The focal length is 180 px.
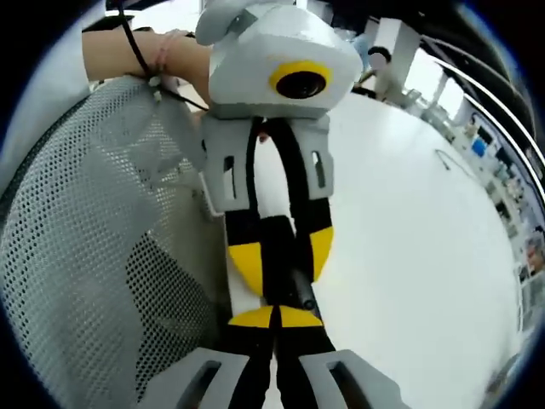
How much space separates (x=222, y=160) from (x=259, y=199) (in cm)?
9.3

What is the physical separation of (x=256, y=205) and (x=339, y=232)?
0.10 metres

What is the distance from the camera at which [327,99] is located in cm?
8.0

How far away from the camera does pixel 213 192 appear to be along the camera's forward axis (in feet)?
0.35

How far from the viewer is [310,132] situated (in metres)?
0.12

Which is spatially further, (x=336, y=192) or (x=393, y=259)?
(x=336, y=192)

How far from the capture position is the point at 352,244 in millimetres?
174

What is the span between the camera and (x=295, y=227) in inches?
5.39

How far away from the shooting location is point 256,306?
0.440 ft

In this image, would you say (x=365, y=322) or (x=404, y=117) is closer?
(x=365, y=322)

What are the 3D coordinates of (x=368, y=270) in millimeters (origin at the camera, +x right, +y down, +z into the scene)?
(96, 51, 159)

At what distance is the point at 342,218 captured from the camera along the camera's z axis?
192 millimetres

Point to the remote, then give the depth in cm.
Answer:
[278, 247], 15.0 cm

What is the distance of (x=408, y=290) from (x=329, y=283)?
0.332ft

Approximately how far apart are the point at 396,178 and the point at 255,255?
278mm

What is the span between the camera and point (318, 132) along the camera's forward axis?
0.12 metres

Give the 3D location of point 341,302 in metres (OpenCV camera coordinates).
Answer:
(0.060, 0.073, 0.141)

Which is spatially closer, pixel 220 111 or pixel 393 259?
pixel 220 111
